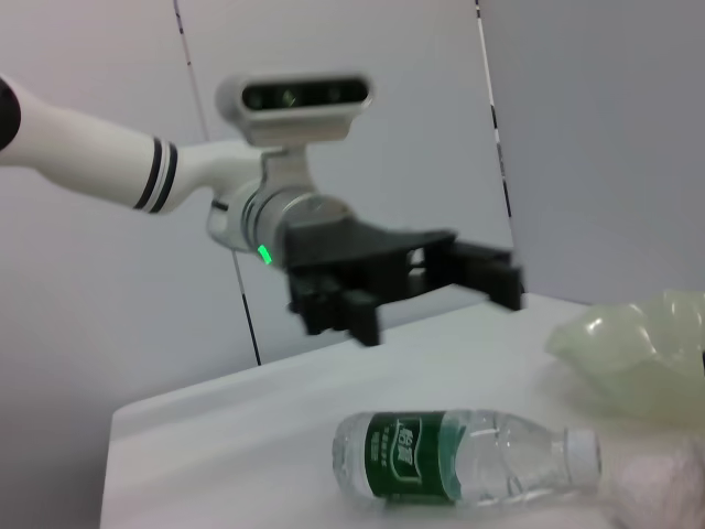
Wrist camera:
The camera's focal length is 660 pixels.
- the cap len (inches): 1.4
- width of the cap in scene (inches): 0.8
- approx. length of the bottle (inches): 6.9
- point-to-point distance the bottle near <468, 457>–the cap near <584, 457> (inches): 2.8
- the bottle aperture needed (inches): 2.4
